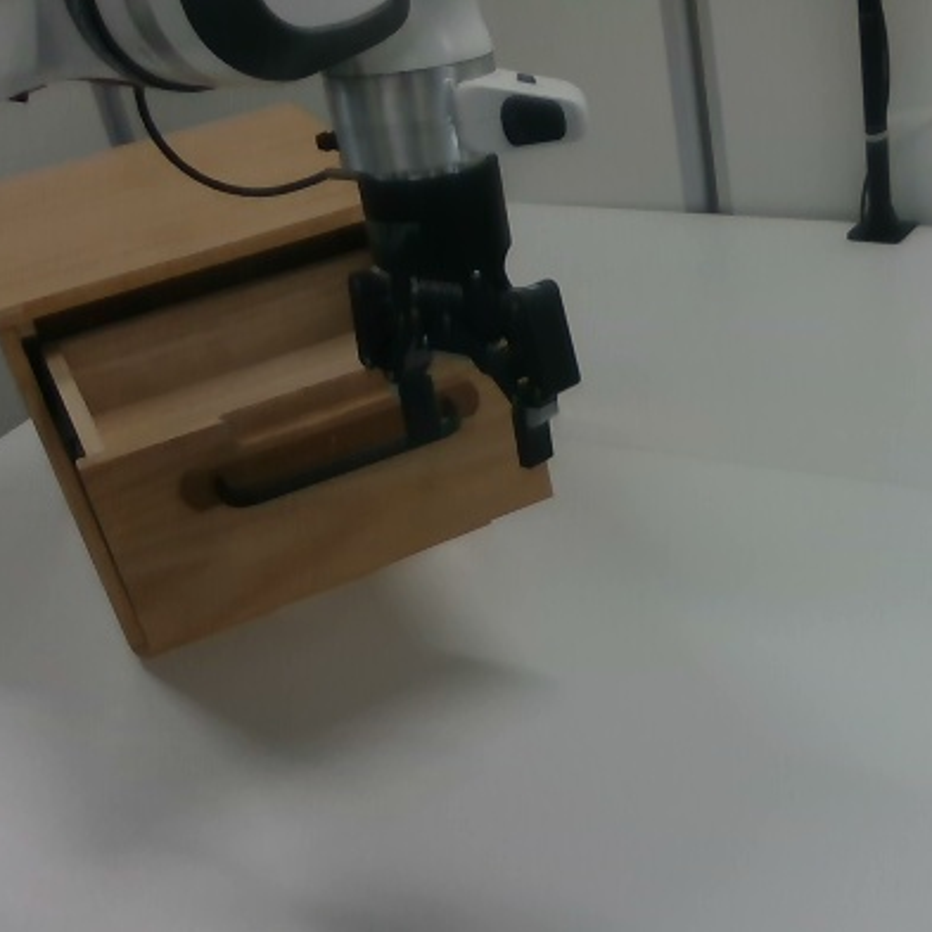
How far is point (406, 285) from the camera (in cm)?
79.5
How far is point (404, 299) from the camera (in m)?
0.801
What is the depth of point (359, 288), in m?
0.818
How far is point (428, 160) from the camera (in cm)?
71.9
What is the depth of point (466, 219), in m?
0.743
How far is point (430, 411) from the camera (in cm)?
85.4
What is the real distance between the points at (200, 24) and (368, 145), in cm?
11.6
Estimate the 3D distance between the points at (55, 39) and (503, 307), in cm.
24.6
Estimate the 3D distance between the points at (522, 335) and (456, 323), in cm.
4.2
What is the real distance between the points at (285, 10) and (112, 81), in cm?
13.6
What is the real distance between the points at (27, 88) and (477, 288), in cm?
23.1
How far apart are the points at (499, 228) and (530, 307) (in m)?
0.051
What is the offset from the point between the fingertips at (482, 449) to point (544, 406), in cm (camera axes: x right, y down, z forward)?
4.0, -2.1, -4.8
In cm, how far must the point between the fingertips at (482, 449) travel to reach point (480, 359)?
7.4
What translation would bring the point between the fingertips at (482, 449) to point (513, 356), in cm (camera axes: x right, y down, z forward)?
2.4, -4.7, -5.3
